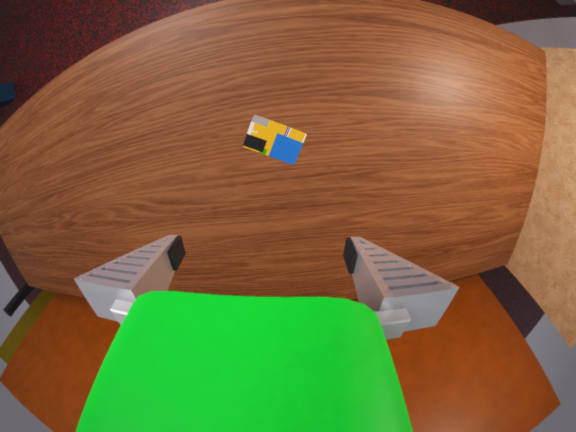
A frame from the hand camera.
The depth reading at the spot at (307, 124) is 0.34 m.
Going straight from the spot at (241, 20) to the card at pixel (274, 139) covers 0.20 m.
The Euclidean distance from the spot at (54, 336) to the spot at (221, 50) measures 1.12 m.
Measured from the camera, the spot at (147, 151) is 0.35 m away.
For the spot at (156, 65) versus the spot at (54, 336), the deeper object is the spot at (54, 336).
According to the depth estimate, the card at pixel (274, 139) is 0.35 m from the camera.
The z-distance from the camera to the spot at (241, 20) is 0.26 m.
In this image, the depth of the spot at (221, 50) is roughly 0.28 m.
